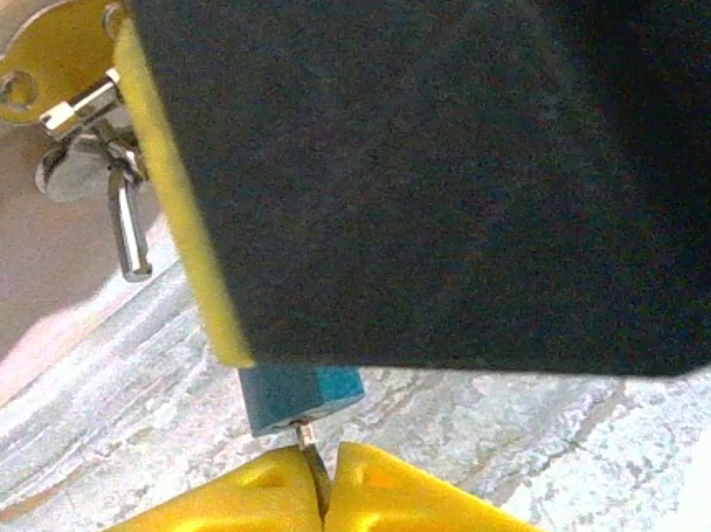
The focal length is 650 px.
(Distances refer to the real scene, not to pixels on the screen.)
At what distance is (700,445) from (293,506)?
4.09 inches

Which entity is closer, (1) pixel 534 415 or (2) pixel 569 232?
(2) pixel 569 232

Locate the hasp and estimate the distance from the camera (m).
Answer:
[53,57], 0.079 m

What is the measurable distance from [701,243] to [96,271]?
118 mm

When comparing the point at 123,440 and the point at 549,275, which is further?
the point at 123,440

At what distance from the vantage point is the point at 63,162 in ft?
0.308

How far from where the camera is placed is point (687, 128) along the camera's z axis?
1.42 inches

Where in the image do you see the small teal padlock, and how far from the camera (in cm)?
(298,394), 8.4 cm

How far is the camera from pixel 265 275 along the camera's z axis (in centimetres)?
4.9

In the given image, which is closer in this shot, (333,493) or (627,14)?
(627,14)

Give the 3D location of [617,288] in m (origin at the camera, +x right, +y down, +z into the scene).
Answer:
(0.013, 0.001, 0.034)

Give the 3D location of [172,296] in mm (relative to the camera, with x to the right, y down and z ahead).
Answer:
(-42, 7, 145)

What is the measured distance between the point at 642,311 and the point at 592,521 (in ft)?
0.376

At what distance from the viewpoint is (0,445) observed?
5.10 inches

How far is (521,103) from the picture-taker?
35 millimetres

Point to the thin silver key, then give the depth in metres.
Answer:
[308, 443], 0.089 metres

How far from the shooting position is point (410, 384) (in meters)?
0.141

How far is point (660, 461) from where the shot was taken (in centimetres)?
13.8

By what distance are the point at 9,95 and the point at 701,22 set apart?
7.7 cm

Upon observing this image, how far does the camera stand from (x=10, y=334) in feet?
0.391
